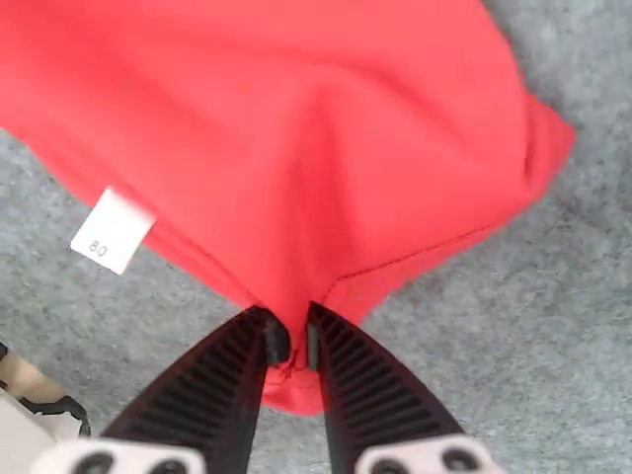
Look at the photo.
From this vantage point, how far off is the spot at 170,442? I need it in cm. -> About 7.9cm.
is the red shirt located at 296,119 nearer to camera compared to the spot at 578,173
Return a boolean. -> True
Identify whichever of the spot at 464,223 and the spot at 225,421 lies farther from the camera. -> The spot at 464,223.
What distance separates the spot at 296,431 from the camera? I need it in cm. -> About 23.0cm.
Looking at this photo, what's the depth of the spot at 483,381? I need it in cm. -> About 21.2cm.
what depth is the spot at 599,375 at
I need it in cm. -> About 20.9cm.
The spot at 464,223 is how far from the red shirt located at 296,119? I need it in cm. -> About 6.7cm.
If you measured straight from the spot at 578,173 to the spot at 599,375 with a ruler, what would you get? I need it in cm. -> About 10.4cm.
